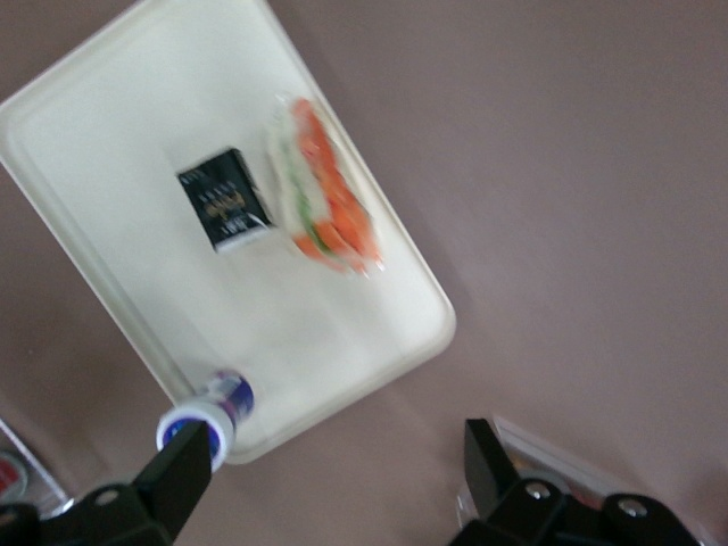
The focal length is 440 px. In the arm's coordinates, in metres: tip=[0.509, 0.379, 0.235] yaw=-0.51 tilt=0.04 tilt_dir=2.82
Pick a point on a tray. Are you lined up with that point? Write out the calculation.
Tray: at (178, 82)
Going straight down, the gripper lands at: (369, 296)
Error right in the picture: about -0.160 m
Error up in the picture: about 0.189 m
Picture right, in the arm's axes = (cos(yaw), sin(yaw)) = (cos(-0.51), sin(-0.51)) = (0.873, -0.488)
Picture up, in the arm's axes = (-sin(yaw), cos(yaw)) = (0.488, 0.873)
Move = error right * picture right + error up * picture up = -0.160 * (0.873, -0.488) + 0.189 * (0.488, 0.873) = (-0.047, 0.243) m
Goal = tip + move = (0.509, 0.379) + (-0.047, 0.243) = (0.462, 0.622) m
Length of the move = sqrt((-0.047)^2 + 0.243^2) = 0.248 m
Lined up (within 0.02 m)? 0.248 >= 0.02, so no
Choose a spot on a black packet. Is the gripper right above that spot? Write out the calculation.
Black packet: at (221, 190)
Going straight down, the gripper lands at: (369, 296)
Error right in the picture: about -0.119 m
Error up in the picture: about 0.095 m
Picture right, in the arm's axes = (cos(yaw), sin(yaw)) = (cos(-0.51), sin(-0.51)) = (0.873, -0.488)
Picture up, in the arm's axes = (-sin(yaw), cos(yaw)) = (0.488, 0.873)
Move = error right * picture right + error up * picture up = -0.119 * (0.873, -0.488) + 0.095 * (0.488, 0.873) = (-0.058, 0.141) m
Goal = tip + move = (0.509, 0.379) + (-0.058, 0.141) = (0.451, 0.520) m
Length of the move = sqrt((-0.058)^2 + 0.141^2) = 0.152 m
Lined up (within 0.02 m)? 0.152 >= 0.02, so no
